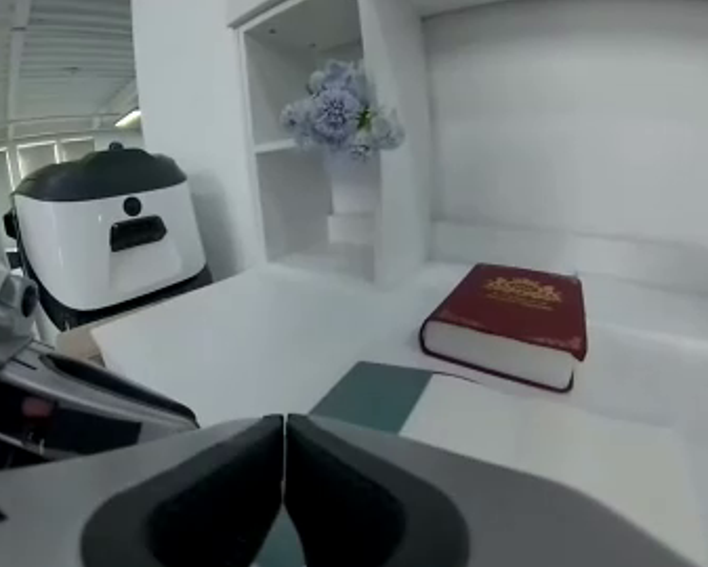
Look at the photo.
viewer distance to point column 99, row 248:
65.4 cm
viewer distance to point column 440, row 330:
34.2 cm
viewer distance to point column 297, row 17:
46.4 cm
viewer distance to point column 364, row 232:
77.0 cm
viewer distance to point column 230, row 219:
109.3 cm
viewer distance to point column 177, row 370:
31.9 cm
